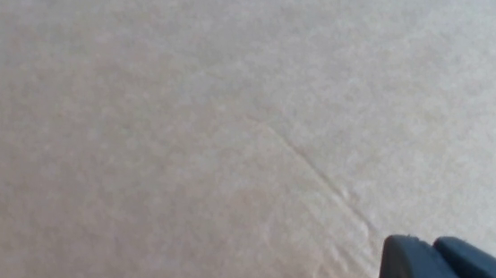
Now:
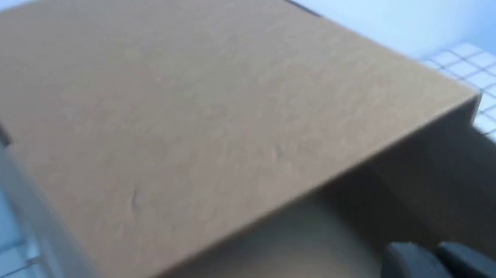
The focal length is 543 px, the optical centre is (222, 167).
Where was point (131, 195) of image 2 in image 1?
out of view
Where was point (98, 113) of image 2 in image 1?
[0, 108]
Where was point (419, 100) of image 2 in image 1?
out of view
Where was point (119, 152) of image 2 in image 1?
[81, 273]
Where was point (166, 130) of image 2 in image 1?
[208, 193]
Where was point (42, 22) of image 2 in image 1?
out of view
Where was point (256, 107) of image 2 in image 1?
[407, 137]
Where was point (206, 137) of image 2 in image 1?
[319, 228]
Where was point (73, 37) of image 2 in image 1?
out of view
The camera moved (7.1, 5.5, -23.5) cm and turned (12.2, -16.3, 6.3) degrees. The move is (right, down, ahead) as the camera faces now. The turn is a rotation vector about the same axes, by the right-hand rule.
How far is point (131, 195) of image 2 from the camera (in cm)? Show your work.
Same point in image 1: out of view, so can't triangulate
Estimated depth ≈ 31.4 cm
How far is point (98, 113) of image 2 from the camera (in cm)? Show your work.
Same point in image 1: (0, 108)
Lens distortion: small
Corrected for the turn = (0, 108) rotated by (-12.2, 16.3, -6.3) degrees = (167, 240)
Disparity in y = 240 − 113 = 127 px
Pixels from centre = 240 − 167 = 73 px
Depth = (focal length × move down − pixels from centre × move ahead) / disparity = (543 × 5.5 − 73 × (-23.5)) / 127 = (2986.5 − (-1715.5)) / 127 = 4702 / 127 = 37.0 cm
